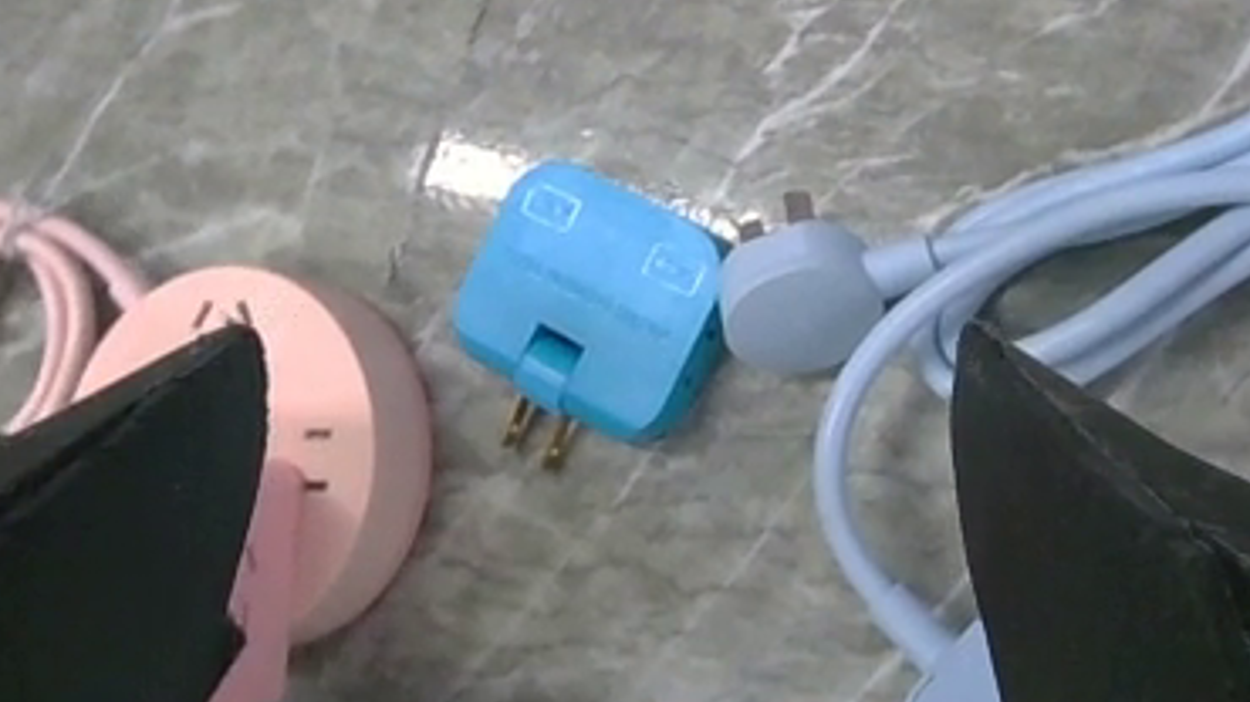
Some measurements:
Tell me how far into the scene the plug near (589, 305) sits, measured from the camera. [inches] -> 12.9
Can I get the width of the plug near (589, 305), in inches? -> 2.6
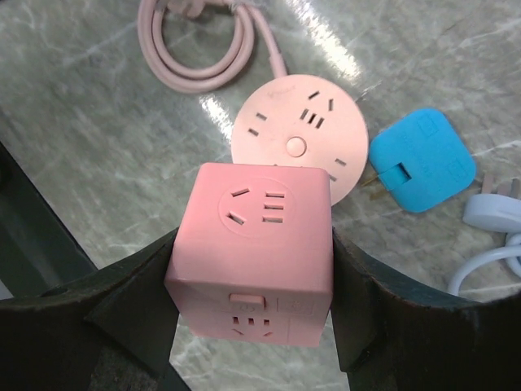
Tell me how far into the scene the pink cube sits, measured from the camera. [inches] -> 4.3
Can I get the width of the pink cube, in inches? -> 2.3
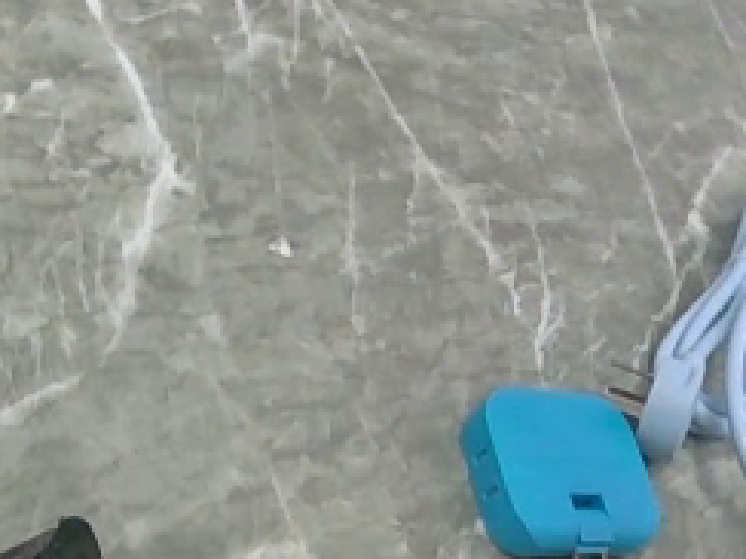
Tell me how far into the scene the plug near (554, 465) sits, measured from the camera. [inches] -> 15.3
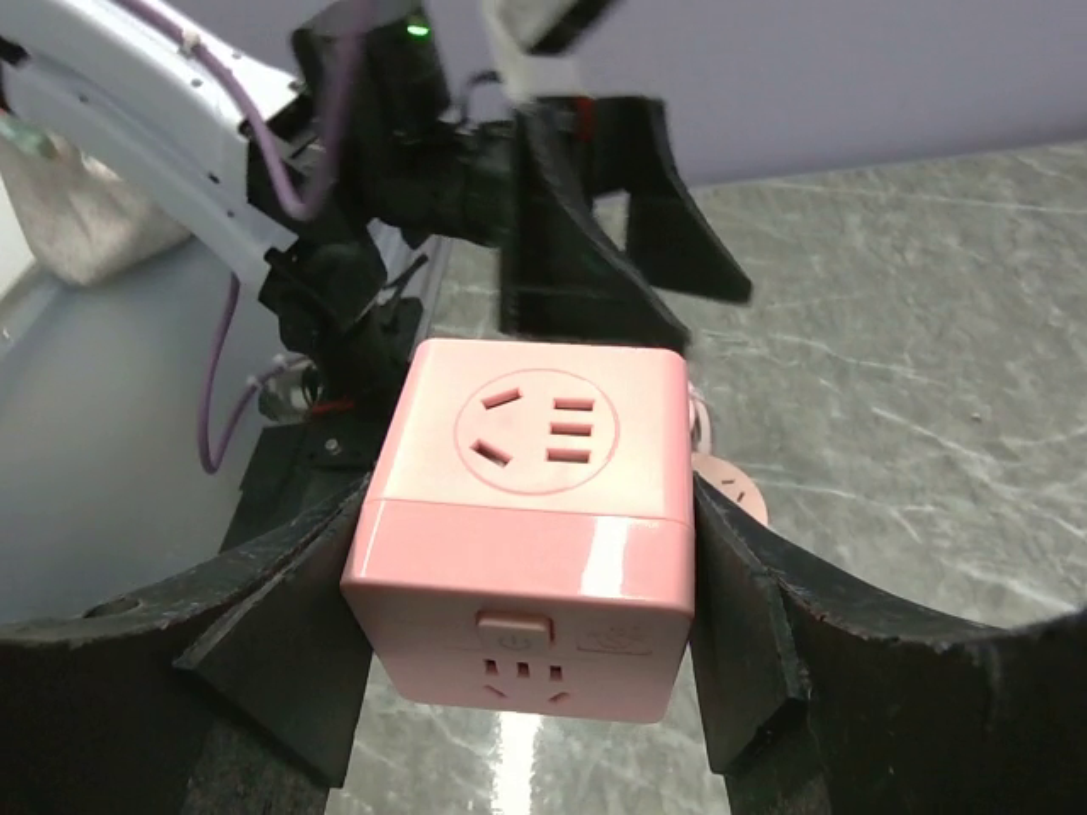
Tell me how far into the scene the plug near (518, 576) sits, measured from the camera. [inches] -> 4.2
